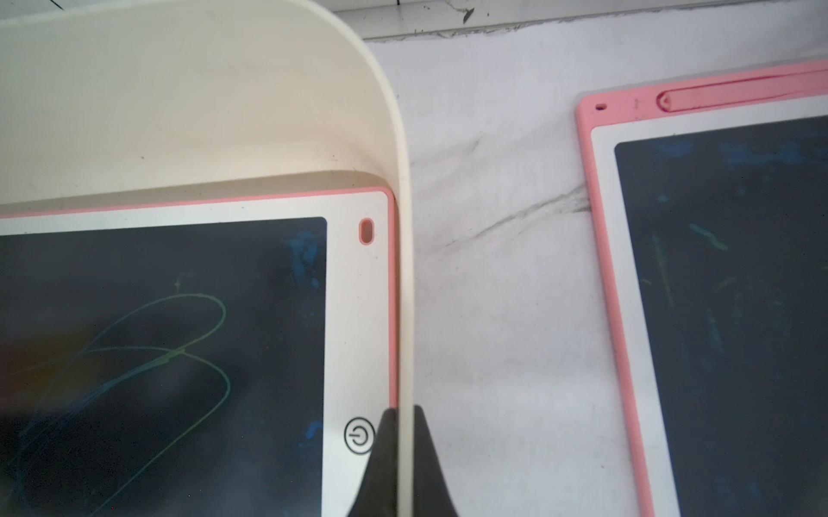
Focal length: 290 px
[request] Using the camera on my hand, how far up or down is the top pink-framed writing tablet @ column 705, row 155 from where I point? A rough figure will do.
[reply] up: 3 in
[request] The top pink-framed writing tablet @ column 705, row 155 is on the left or the right of the end effector?
[reply] right
